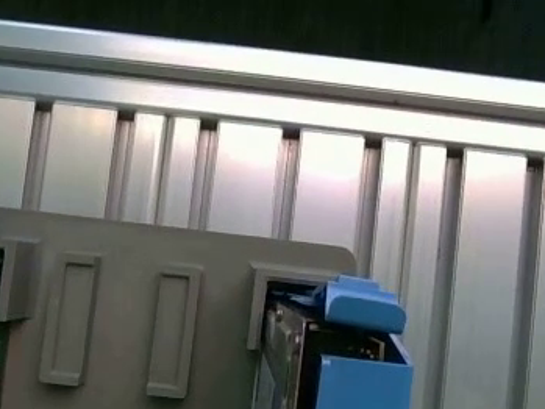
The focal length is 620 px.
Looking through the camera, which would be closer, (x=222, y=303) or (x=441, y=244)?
(x=222, y=303)

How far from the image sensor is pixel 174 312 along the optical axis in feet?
0.90

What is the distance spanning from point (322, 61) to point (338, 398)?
0.21m

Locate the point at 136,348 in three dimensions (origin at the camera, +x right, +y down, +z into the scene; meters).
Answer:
(-0.062, 0.066, 0.276)

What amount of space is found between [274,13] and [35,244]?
0.97 m

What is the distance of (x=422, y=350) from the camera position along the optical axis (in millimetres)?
291

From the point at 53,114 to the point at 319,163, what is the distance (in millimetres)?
129

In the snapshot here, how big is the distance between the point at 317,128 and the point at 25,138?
13.9 centimetres

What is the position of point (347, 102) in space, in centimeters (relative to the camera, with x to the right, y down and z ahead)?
(3.7, -5.0, 30.7)

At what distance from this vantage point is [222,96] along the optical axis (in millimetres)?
300

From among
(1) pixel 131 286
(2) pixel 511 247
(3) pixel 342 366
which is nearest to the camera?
(3) pixel 342 366

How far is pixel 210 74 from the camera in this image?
30.2 centimetres

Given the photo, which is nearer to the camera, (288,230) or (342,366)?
(342,366)

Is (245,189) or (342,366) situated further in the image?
(245,189)

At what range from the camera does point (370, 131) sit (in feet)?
0.99

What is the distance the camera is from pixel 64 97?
0.30 metres

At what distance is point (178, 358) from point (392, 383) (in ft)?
0.51

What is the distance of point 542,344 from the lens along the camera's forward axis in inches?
11.61

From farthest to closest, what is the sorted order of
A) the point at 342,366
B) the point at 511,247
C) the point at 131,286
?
the point at 511,247
the point at 131,286
the point at 342,366

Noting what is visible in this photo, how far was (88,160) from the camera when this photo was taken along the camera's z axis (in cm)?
29.3

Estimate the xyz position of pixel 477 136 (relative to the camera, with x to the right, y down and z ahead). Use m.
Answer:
(0.099, -0.033, 0.304)

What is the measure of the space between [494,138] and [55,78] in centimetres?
21.4

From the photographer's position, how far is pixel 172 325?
27.2 cm
